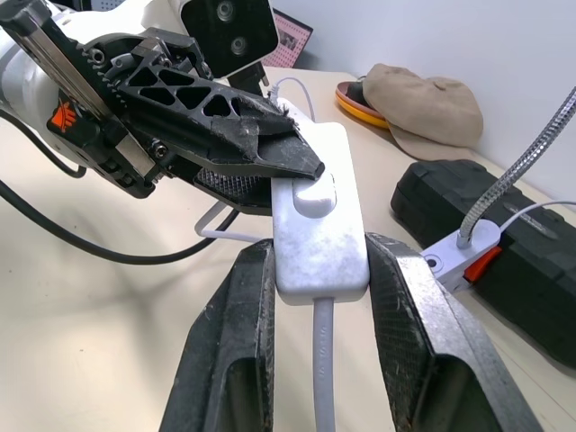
Give me the range from the camera to the point at (572, 245).
32.5 centimeters
How far is the switch near (319, 226) from where the picture was taken?
9.9 centimeters
How far off is the point at (161, 347) from whoever took this picture?
21.9 centimeters
From the viewpoint of this shot, is the point at (120, 15) under 31 centimeters away?
yes
camera to the point at (42, 113) distance pls
14.1 centimeters
I want the depth gap: how far behind the point at (481, 278) is the point at (436, 127)?
27.0 centimeters
Distance of the point at (313, 194) from camera < 5 centimeters?
no
